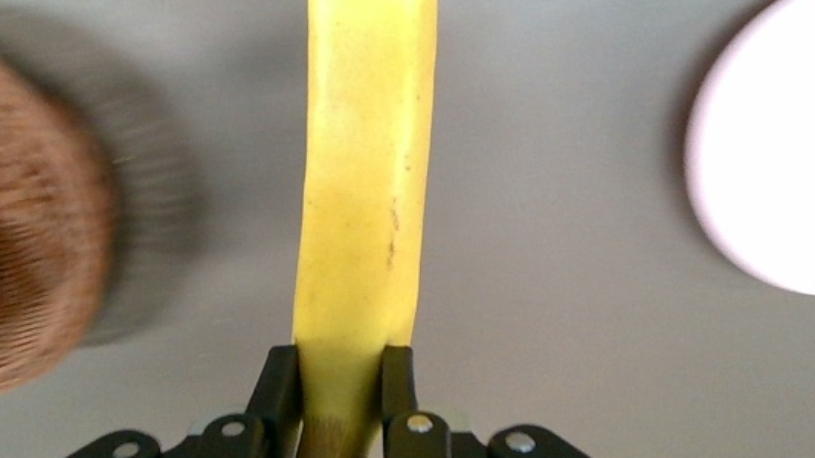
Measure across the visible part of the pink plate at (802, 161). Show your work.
Real span: about 17.2 cm
Opposite edges: (773, 3), (773, 284)
Apparent span = 284 - 3 = 281 px
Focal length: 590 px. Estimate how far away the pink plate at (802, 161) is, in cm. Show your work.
Distance = focal length * real span / apparent span = 590 * 17.2 / 281 = 36.1 cm
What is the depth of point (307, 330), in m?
0.154
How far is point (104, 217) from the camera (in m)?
0.365
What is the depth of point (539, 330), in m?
0.412
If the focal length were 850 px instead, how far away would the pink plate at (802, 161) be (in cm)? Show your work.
Distance = focal length * real span / apparent span = 850 * 17.2 / 281 = 52.0 cm
